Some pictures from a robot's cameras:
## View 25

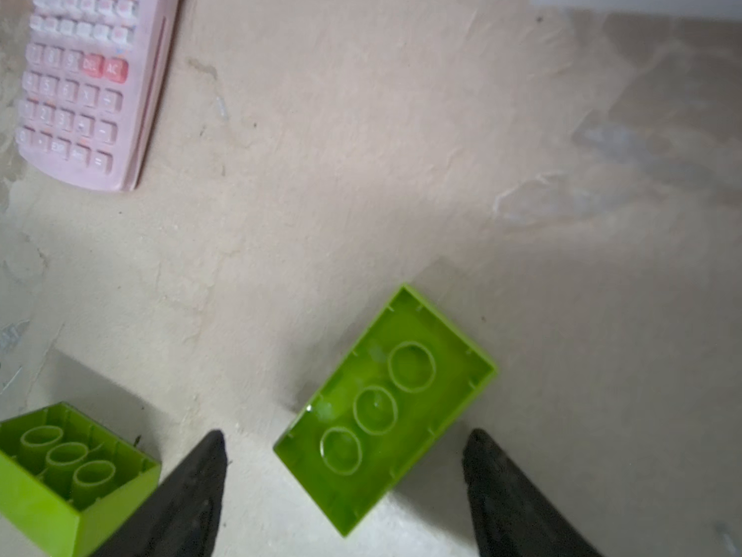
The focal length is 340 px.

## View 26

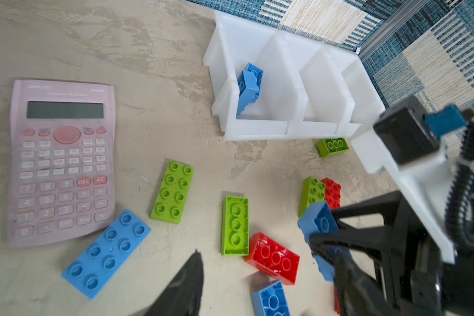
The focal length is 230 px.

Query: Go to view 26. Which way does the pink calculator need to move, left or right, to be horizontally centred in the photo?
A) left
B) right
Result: B
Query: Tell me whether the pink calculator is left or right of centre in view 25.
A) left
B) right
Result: A
